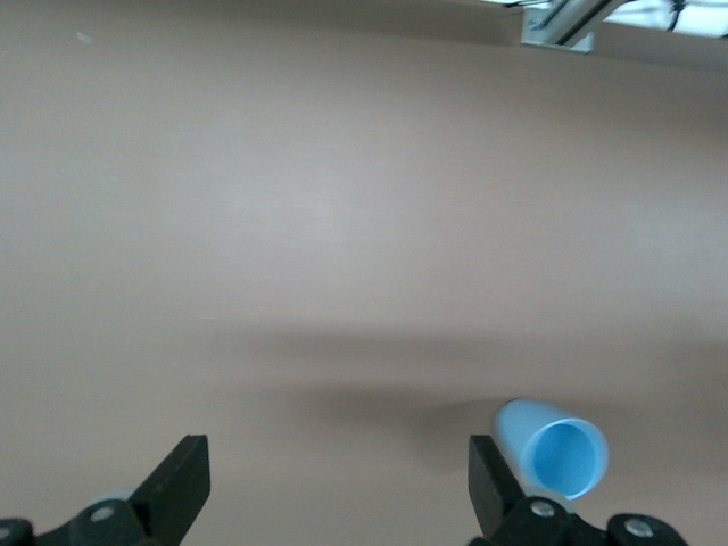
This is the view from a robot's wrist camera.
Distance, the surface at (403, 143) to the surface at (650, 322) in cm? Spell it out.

Thirty-six centimetres.

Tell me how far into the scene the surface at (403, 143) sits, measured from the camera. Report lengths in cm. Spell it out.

Forty-eight centimetres.

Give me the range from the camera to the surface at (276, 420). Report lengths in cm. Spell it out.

Forty-nine centimetres.

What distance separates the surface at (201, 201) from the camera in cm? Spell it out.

Forty-seven centimetres.

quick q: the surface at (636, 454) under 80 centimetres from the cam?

Yes.

